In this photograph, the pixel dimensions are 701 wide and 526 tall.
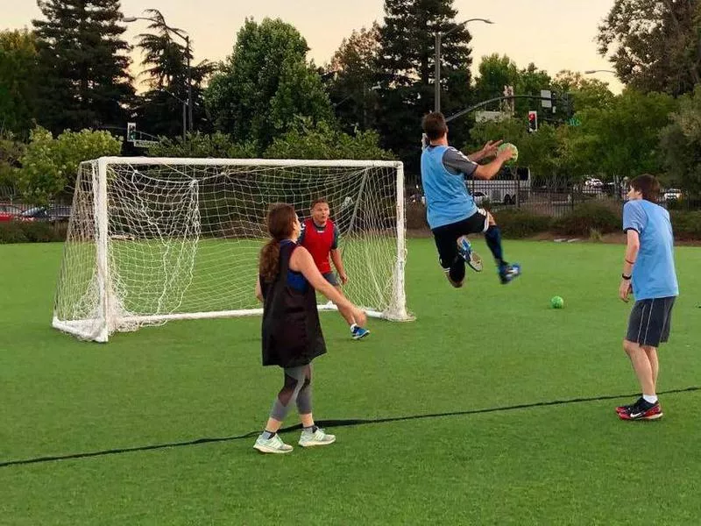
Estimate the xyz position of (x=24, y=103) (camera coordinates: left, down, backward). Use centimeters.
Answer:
(2714, -1330, -7138)

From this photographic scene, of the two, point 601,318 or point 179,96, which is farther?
point 179,96

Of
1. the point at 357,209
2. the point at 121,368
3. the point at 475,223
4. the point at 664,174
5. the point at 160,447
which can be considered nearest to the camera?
the point at 160,447

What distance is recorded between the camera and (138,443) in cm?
639

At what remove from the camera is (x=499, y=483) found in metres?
5.32

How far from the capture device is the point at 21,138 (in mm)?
68688

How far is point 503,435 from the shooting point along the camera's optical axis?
645 cm

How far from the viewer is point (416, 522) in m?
4.70

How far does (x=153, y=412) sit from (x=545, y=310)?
7.99m

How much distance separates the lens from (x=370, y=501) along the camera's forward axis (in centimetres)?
505

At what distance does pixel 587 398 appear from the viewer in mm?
7676

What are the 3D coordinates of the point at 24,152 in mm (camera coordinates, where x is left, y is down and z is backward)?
(18433, -6260, -48469)

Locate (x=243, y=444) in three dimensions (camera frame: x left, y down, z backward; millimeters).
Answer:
(791, 1340, -6324)

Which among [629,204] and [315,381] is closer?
[629,204]

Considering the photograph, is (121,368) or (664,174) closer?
(121,368)

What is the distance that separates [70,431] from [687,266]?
17.9m

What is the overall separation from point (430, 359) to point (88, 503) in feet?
17.5

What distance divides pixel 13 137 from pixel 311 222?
179 ft

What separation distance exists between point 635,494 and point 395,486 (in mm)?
1436

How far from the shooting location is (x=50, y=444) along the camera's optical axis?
638 cm

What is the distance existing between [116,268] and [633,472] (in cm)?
1017

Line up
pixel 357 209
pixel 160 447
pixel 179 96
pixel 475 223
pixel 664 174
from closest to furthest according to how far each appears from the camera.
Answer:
1. pixel 160 447
2. pixel 475 223
3. pixel 357 209
4. pixel 664 174
5. pixel 179 96

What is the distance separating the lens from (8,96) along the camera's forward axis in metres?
71.4
